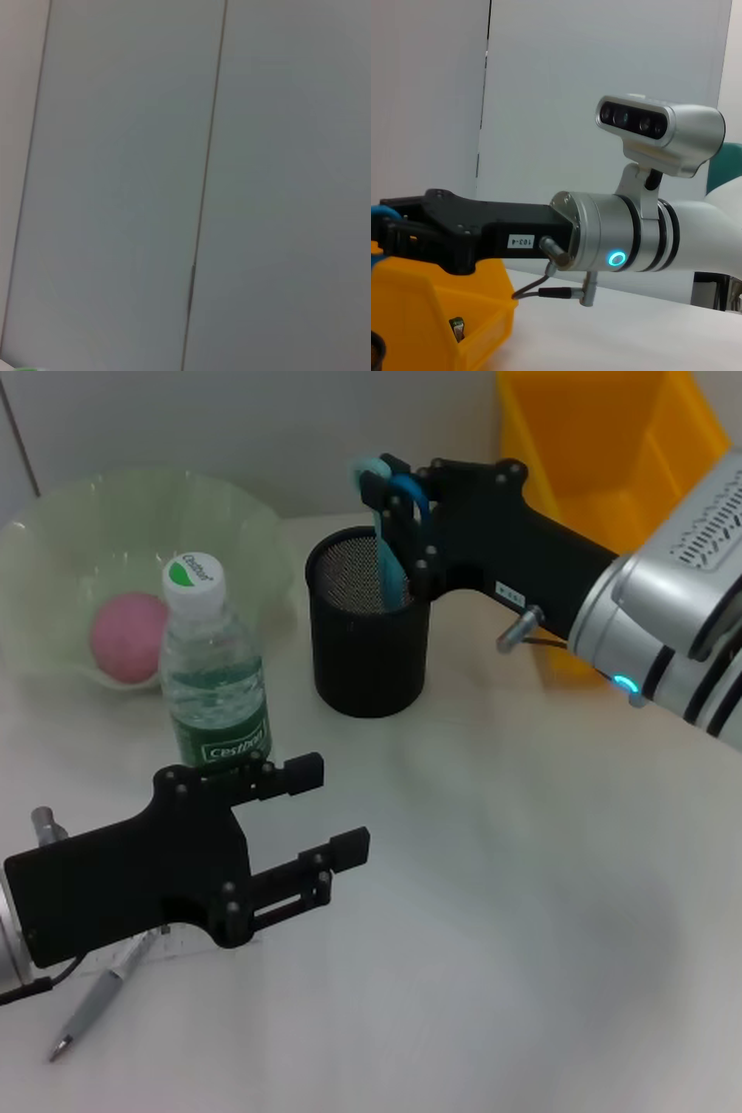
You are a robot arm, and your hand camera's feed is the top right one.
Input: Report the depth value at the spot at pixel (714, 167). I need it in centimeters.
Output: Approximately 181.4cm.
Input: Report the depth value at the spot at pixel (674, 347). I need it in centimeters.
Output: Approximately 60.3cm.
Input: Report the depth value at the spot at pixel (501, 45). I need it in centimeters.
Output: Approximately 83.1cm.
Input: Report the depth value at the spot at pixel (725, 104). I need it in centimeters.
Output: Approximately 232.0cm.
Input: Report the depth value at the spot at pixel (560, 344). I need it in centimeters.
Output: Approximately 57.5cm.
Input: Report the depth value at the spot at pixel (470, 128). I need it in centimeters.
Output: Approximately 82.3cm.
